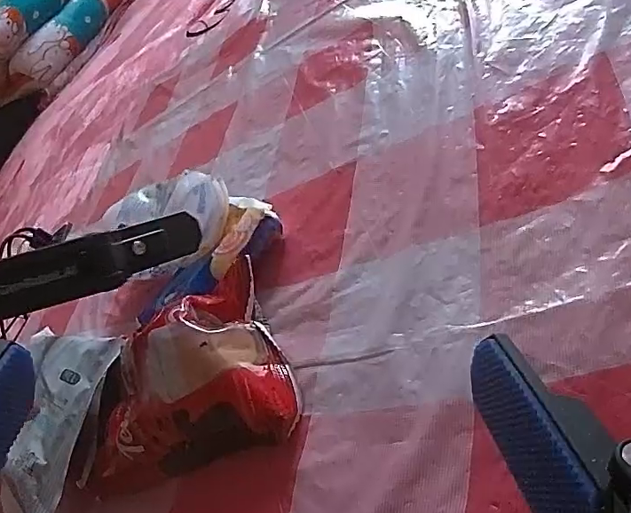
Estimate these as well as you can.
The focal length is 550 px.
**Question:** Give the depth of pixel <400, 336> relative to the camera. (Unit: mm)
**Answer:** About 167 mm.

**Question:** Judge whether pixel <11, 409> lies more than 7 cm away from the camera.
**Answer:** Yes.

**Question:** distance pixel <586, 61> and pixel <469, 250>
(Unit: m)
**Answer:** About 0.082 m.

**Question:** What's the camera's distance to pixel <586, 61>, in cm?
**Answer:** About 17.0 cm.

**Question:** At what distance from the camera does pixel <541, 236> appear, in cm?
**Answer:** About 15.1 cm.

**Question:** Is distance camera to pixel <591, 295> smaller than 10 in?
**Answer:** Yes.

